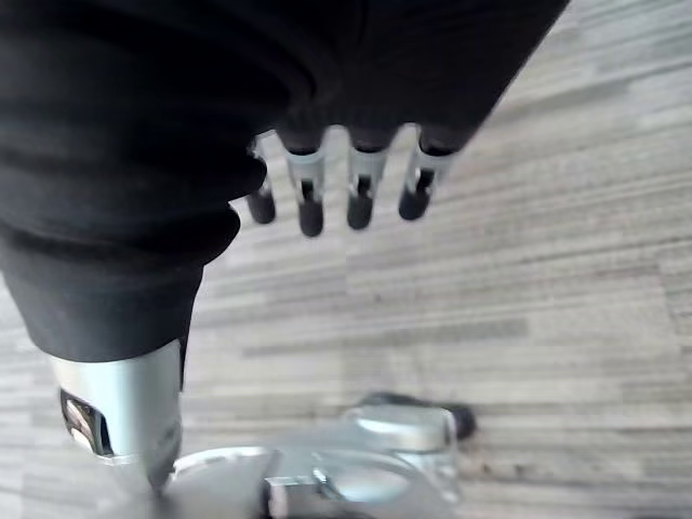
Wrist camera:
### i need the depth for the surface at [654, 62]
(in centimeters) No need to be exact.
47

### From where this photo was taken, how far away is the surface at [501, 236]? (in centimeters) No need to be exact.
51

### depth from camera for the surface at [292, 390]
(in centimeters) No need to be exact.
60

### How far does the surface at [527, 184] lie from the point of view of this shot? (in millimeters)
505

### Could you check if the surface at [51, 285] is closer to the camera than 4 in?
Yes.

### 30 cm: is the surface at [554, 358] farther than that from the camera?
Yes.

